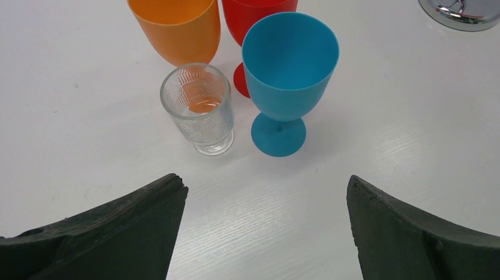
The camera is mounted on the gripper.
Wiping the photo from its left edge toward its right edge, which gets reached sooner, the blue goblet or the orange cup?
Answer:
the orange cup
For someone facing the camera, would it be right to tell them the orange cup is on their left compared to the blue goblet?
Answer:
no
